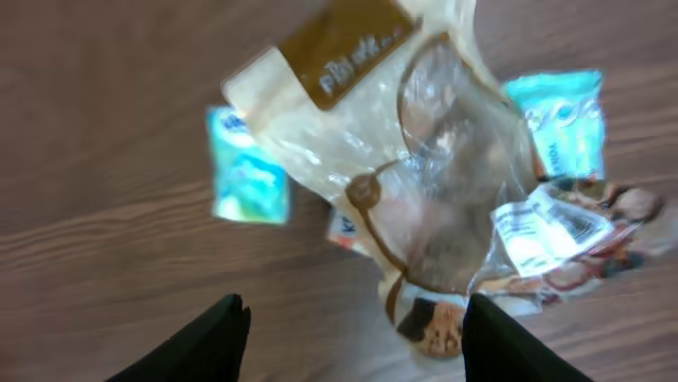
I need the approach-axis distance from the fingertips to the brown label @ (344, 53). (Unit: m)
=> 0.143 m
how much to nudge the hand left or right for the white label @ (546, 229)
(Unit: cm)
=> right 10.1 cm
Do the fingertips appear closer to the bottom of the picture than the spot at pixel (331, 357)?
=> no
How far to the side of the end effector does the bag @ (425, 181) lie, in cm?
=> right 5.0 cm
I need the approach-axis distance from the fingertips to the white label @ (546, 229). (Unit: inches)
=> 2.8 in
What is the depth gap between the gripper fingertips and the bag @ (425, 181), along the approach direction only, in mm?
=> 111 mm
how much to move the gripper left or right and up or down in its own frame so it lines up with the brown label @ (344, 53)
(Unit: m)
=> right 0.003 m; up 0.056 m
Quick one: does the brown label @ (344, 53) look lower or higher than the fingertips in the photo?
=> higher
